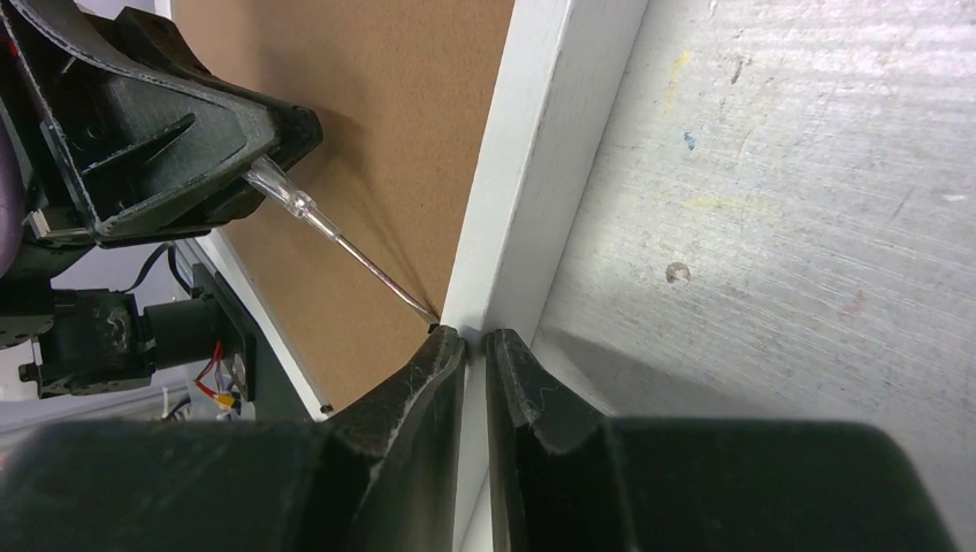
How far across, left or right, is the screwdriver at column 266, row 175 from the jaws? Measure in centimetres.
Probably 7.8cm to the left.
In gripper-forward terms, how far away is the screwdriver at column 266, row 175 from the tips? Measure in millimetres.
Roughly 67mm ahead of the tips.
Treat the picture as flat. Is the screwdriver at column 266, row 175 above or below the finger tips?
In the picture, the screwdriver at column 266, row 175 is above the finger tips.
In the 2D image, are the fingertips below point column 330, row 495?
No.
